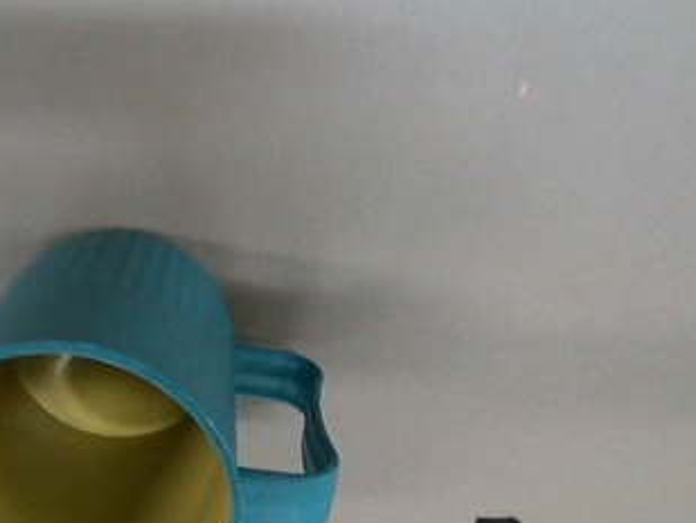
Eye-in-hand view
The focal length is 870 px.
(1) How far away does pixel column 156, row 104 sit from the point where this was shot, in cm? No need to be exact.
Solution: 26 cm
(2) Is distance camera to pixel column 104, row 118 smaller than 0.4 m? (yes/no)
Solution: yes
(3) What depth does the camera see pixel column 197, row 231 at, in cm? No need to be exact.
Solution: 27 cm
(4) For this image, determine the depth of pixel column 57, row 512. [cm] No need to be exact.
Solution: 25 cm
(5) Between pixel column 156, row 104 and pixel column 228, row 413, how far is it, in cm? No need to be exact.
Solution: 10 cm
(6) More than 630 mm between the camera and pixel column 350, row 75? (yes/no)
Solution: no
